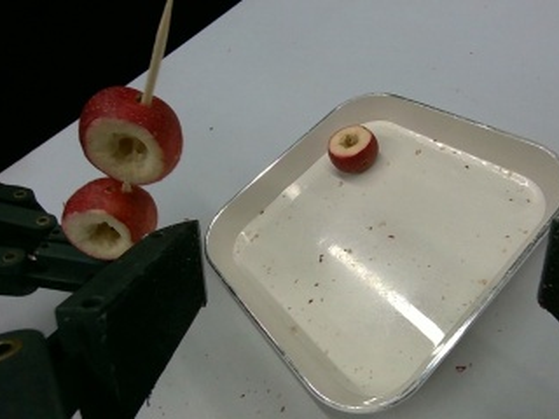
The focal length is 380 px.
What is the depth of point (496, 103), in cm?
23.1
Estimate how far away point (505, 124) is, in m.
0.218
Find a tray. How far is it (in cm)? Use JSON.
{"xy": [364, 261], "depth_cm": 19.1}
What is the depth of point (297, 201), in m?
0.234
